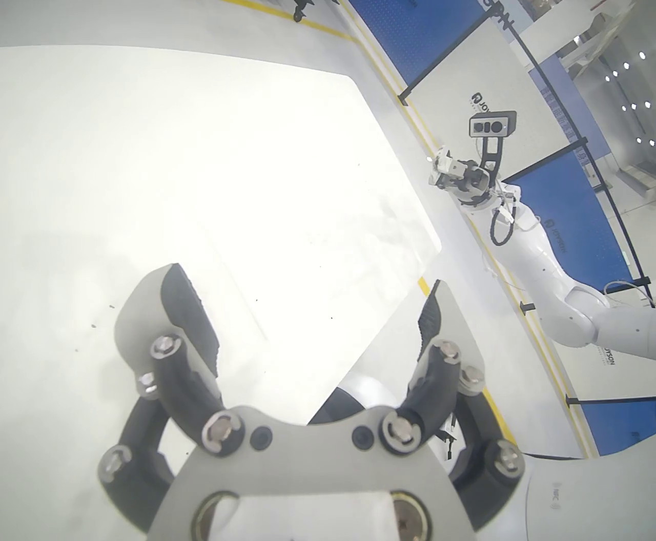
* **d(the surface at 374,32, the surface at 576,387):** 481 centimetres
* **farther item, the surface at 403,56 vs the surface at 76,66:** the surface at 403,56
* **the surface at 576,387-the surface at 412,13 closer to camera:** the surface at 412,13
* **sensor-to-surface at 374,32 distance:** 257 centimetres
